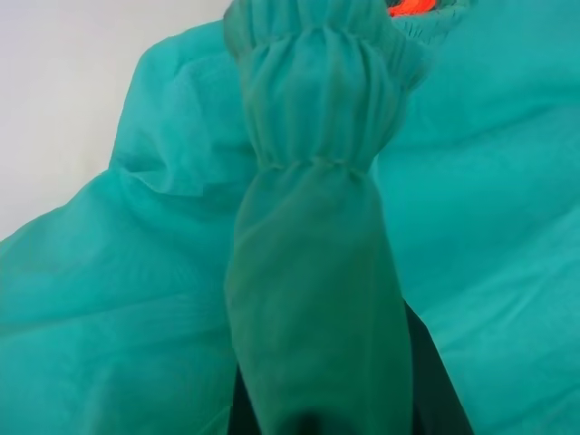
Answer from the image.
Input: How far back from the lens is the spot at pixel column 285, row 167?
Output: 0.065 m
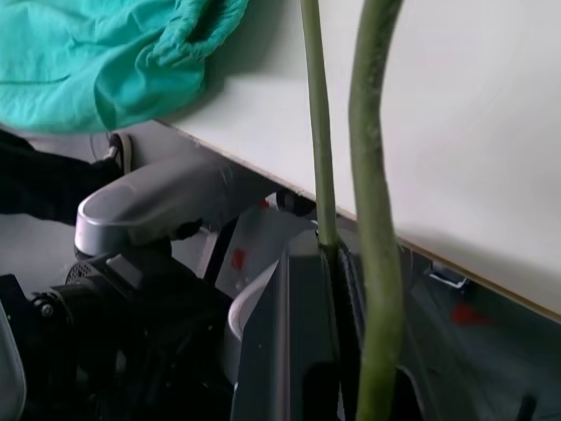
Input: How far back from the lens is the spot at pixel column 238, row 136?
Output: 0.161 m
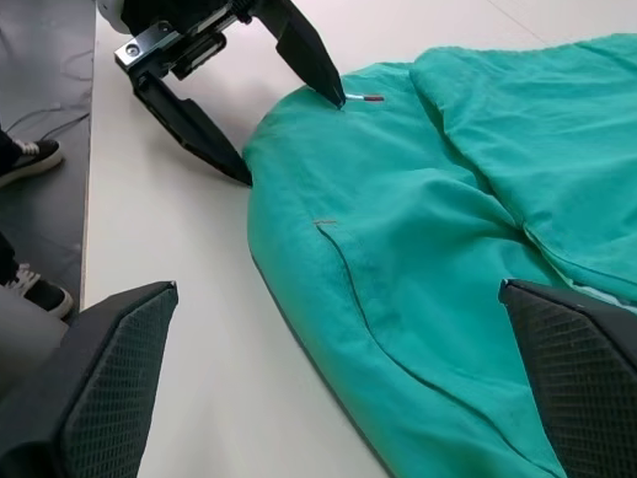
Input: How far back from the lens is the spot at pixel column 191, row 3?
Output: 0.245 m
